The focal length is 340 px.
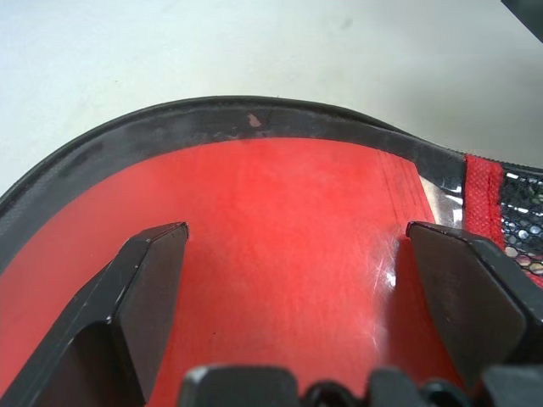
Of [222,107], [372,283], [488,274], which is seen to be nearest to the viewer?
[488,274]

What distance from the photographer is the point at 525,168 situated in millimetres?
118

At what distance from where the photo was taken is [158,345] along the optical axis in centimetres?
7.4

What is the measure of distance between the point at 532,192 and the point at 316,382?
94mm

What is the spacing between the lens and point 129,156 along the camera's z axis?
0.126 metres

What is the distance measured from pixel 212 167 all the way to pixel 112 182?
36 millimetres

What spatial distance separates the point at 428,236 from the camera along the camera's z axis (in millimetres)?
93

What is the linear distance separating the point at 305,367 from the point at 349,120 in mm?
96

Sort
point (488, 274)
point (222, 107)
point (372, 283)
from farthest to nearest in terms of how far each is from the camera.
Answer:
point (222, 107), point (372, 283), point (488, 274)

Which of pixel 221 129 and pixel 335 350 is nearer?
pixel 335 350

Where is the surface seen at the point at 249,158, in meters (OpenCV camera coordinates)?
(-0.008, -0.019, 0.126)

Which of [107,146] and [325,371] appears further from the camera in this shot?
[107,146]

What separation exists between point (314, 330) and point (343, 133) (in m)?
0.078

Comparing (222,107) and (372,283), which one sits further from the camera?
(222,107)

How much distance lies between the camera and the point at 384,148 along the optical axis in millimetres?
128

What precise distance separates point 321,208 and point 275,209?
16 millimetres

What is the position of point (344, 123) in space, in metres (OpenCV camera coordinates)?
(0.031, -0.035, 0.137)

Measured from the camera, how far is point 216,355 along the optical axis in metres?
0.090

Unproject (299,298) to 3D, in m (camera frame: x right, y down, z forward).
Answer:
(0.009, 0.026, 0.096)

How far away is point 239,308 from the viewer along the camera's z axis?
0.312ft

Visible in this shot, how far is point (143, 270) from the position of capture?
6.8 cm

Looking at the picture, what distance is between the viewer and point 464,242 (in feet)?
0.244

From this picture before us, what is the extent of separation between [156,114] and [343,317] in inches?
4.22
